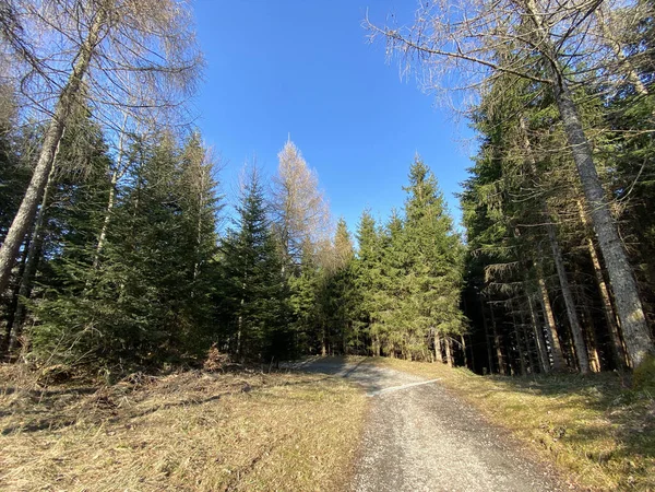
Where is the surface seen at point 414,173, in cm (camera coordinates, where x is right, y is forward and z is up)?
(550, 1964, 460)

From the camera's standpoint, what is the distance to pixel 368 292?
21.2 meters

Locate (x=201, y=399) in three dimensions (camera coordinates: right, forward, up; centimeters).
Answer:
(-260, 639, -316)

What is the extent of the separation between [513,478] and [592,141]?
18.2 feet

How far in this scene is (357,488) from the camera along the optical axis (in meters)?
3.70

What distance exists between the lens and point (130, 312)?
24.8ft

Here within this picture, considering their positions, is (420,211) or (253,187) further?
(420,211)

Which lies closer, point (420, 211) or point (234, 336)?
point (234, 336)

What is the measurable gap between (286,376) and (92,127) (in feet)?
29.6

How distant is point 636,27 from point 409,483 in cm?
706

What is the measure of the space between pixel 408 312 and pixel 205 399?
13.1 meters

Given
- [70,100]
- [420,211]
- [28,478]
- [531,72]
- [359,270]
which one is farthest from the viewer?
[359,270]

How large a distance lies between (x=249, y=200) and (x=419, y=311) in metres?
10.7

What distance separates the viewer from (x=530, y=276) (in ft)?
40.7

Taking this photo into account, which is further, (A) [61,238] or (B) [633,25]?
(A) [61,238]

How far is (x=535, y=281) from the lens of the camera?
1212 cm

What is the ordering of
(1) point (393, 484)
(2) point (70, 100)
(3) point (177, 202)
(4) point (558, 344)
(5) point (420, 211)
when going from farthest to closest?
(5) point (420, 211)
(4) point (558, 344)
(3) point (177, 202)
(2) point (70, 100)
(1) point (393, 484)

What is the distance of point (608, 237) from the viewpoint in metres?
5.54

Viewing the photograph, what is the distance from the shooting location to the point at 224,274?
12.1 m

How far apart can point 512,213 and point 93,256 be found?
45.8 ft

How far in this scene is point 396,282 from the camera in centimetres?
1861

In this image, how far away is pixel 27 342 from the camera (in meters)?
6.63

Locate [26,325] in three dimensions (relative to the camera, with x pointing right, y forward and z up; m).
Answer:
(-8.88, 9.16, -2.34)
